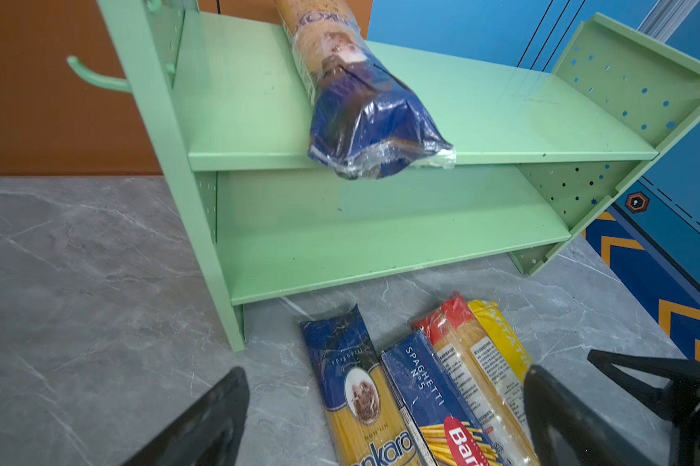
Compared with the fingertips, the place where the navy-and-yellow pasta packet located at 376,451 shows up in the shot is lower.
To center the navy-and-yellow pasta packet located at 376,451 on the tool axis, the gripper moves 1 cm left and 24 cm down.
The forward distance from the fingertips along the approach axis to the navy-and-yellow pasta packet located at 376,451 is 10 cm.
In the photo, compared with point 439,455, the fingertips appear higher.
